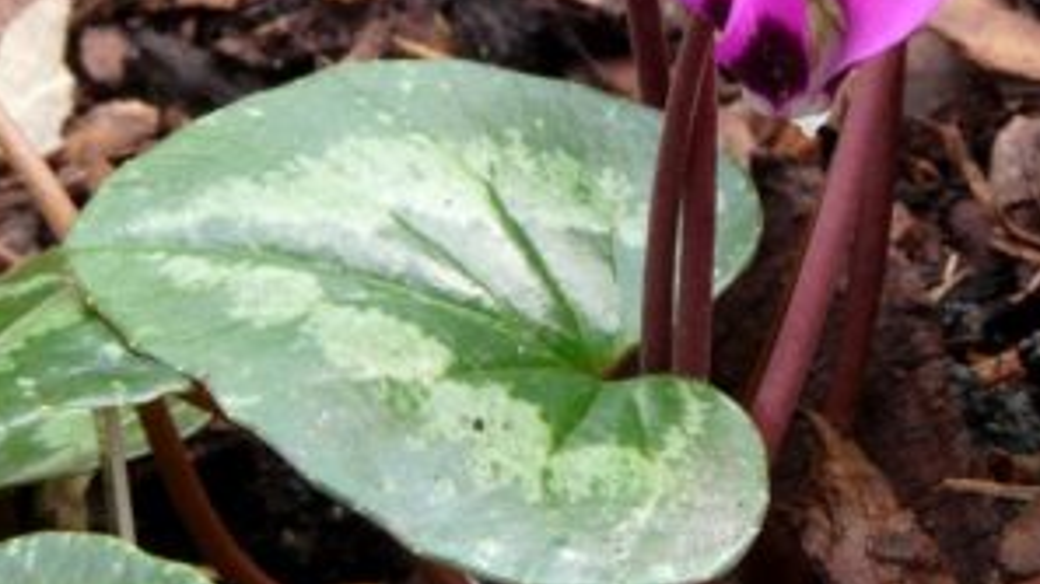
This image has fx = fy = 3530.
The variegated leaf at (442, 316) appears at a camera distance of 21 centimeters.
